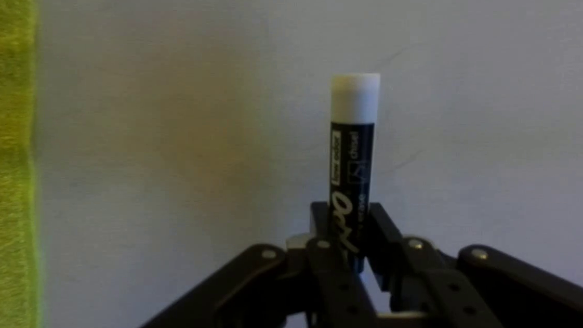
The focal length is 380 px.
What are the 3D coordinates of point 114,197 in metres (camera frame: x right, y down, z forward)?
(-0.095, 0.018, 0.201)

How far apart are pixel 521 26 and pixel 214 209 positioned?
17.0cm

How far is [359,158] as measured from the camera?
0.472 feet

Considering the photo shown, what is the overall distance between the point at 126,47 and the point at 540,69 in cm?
19.6

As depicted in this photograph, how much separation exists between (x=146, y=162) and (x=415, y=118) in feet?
0.45

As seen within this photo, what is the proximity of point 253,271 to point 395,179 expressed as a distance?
108mm

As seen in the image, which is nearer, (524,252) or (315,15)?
(315,15)

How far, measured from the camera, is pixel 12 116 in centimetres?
19.2

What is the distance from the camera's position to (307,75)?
7.29 inches

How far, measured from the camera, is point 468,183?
0.19m

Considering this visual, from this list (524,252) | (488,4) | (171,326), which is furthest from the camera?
(524,252)

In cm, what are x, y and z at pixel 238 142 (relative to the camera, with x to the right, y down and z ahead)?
(-2.7, -1.1, 19.3)

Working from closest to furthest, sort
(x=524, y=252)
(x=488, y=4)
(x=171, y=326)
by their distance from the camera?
(x=171, y=326), (x=488, y=4), (x=524, y=252)

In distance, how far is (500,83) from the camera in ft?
0.60

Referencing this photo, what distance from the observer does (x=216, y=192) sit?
0.20 meters

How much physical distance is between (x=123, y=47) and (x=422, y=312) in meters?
0.17

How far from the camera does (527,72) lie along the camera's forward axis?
182mm

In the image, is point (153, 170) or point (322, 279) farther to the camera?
point (153, 170)

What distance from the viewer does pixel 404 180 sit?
7.65 inches

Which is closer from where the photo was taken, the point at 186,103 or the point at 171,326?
the point at 171,326

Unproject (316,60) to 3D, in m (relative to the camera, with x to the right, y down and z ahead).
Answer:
(0.012, -0.049, 0.184)

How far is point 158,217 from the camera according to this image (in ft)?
0.66
